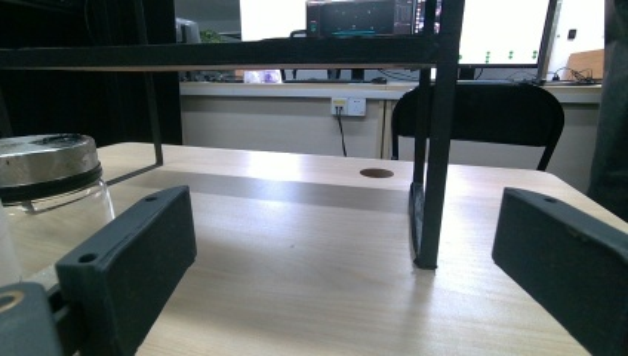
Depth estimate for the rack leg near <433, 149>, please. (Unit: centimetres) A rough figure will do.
About 27 cm
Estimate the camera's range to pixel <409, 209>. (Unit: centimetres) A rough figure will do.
About 42 cm
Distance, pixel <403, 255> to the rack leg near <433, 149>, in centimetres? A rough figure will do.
About 11 cm
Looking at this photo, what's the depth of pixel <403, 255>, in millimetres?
About 318 mm
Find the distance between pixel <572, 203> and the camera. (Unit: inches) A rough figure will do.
About 18 in
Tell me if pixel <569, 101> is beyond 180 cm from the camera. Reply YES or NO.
NO
